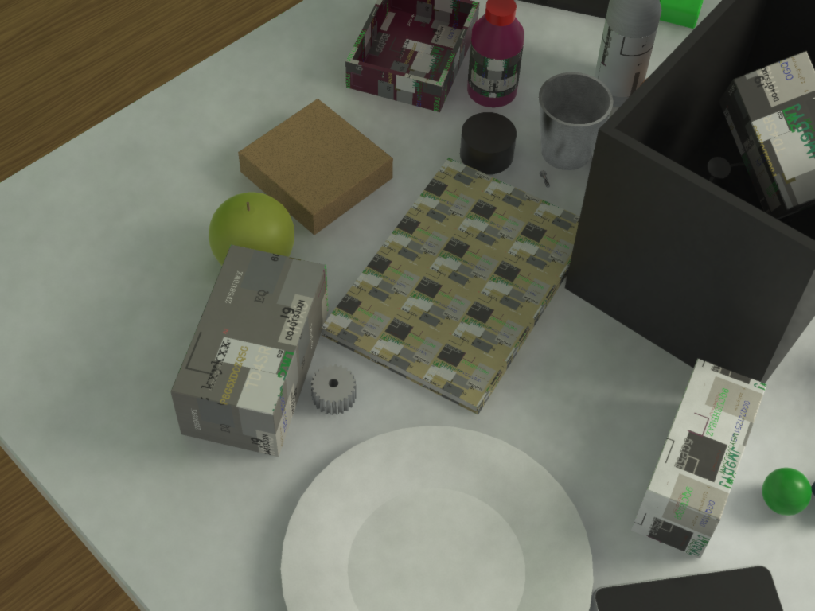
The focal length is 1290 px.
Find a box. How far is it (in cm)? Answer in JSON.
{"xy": [251, 351], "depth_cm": 107.8}
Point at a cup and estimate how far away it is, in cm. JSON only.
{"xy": [572, 107], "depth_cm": 129.7}
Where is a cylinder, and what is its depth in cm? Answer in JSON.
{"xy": [488, 142], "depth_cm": 127.1}
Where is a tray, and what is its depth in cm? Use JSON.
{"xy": [411, 50], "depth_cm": 138.4}
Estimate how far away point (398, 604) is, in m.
1.028
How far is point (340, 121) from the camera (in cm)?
128.4
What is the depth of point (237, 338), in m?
1.085
